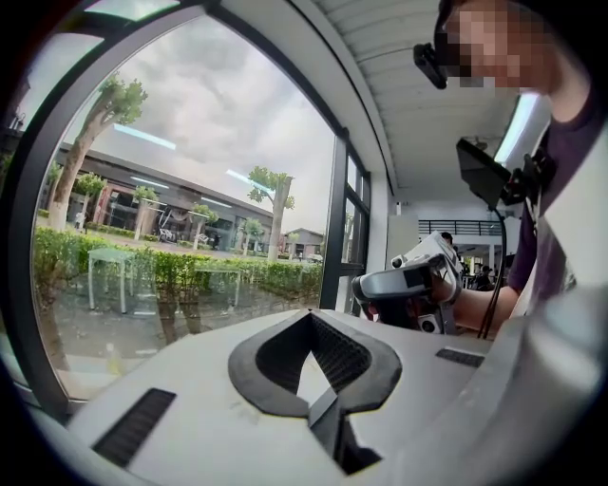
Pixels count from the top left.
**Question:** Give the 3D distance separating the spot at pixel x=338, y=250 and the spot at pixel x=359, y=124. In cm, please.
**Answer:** About 125.5 cm, straight-line.

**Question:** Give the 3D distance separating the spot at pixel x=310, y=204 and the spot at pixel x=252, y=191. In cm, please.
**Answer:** About 44.7 cm, straight-line.

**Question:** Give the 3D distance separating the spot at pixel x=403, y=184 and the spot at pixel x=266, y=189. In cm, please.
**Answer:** About 267.2 cm, straight-line.

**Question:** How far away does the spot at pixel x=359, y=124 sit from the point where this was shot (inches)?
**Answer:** 44.7 in from the camera.

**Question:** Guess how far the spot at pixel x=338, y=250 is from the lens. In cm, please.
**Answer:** Estimated at 109.7 cm.

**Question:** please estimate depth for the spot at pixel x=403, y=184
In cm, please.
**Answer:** About 229.6 cm.

